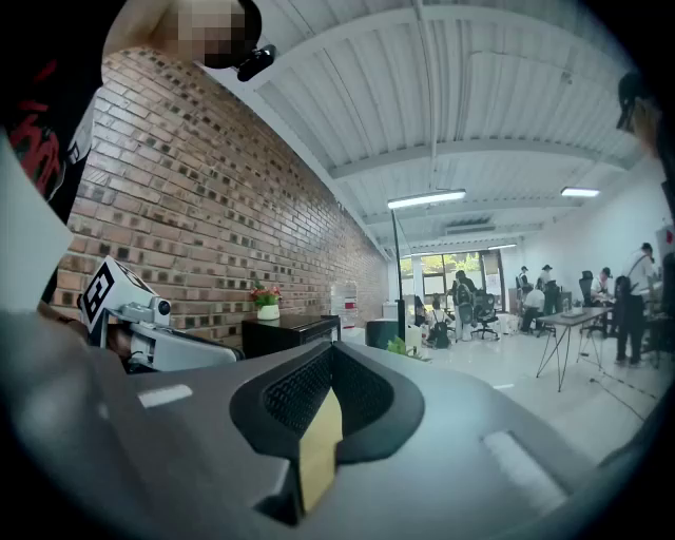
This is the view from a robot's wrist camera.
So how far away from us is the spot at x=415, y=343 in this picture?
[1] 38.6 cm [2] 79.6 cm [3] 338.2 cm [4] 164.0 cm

2

